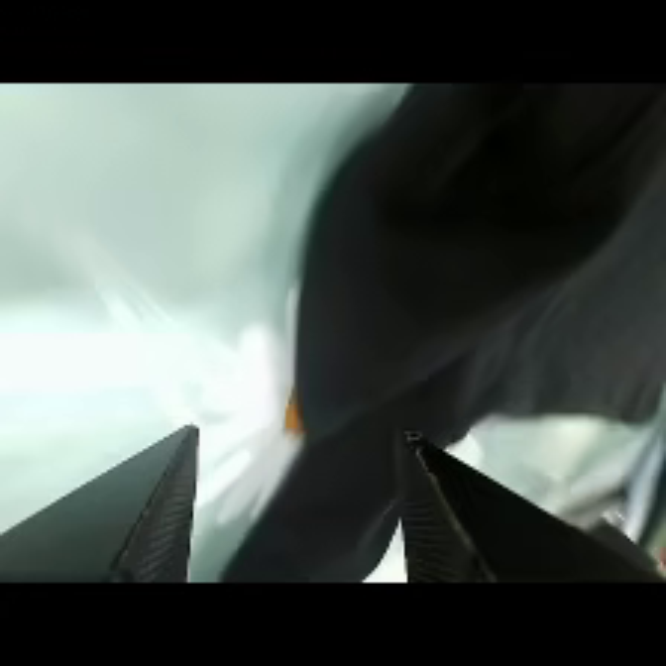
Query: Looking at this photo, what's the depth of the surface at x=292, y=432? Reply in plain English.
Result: The camera sees the surface at x=292, y=432 at a depth of 26.9 cm.
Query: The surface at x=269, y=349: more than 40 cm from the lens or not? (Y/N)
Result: N.
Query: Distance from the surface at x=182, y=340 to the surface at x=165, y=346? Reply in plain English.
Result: The vector from the surface at x=165, y=346 to the surface at x=182, y=340 has a length of 0.6 cm.
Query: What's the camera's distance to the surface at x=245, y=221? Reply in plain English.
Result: The surface at x=245, y=221 has a depth from the camera of 19.6 cm.
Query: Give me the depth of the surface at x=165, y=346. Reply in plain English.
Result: In camera coordinates, the surface at x=165, y=346 has a depth of 20.1 cm.
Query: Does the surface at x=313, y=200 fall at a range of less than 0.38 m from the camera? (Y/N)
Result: Y.
